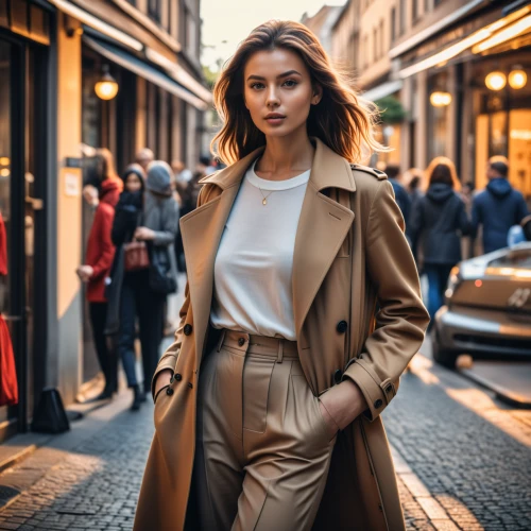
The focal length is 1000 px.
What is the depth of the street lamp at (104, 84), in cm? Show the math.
Edge pixels: (106, 64), (106, 100)
Actual size ≈ 39.5 cm
Size in the image = 100 - 64 = 36 px
Distance from the camera = focal length * actual size / size in the image = 1000 * 39.5 / 36 = 1097.2 cm
